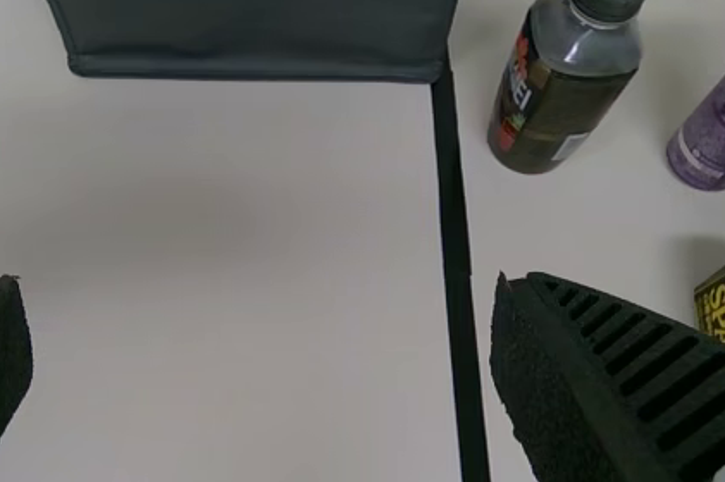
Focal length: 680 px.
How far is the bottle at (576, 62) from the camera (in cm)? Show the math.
Physical size ≈ 7.2 cm
Edge pixels: (517, 39), (627, 83)
Size in pixels = √((627 − 517)² + (83 − 39)²) = 118 px
Depth = focal length × physical size ÷ size in pixels = 680 × 7.2 ÷ 118 = 41.5 cm
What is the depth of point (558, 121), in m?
0.44
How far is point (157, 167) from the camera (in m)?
0.51
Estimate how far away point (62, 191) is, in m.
0.50
